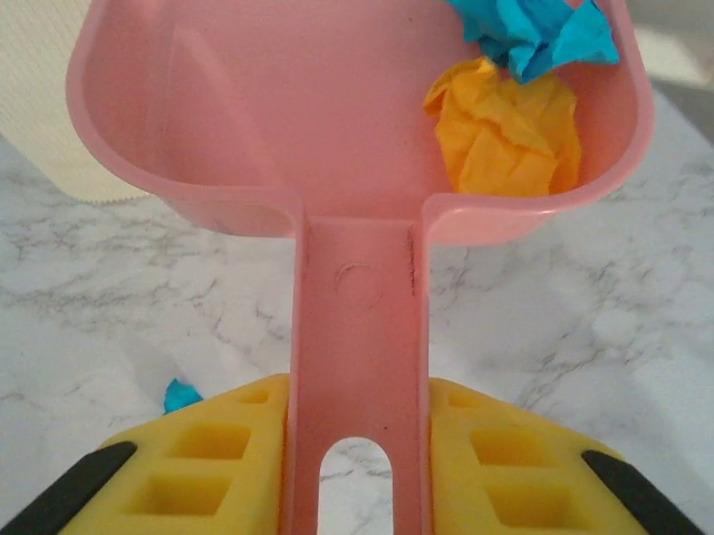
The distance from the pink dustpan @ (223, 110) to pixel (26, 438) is 302 mm.
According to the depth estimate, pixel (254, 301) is 357 mm from the camera.
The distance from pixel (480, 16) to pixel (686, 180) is 447 mm.
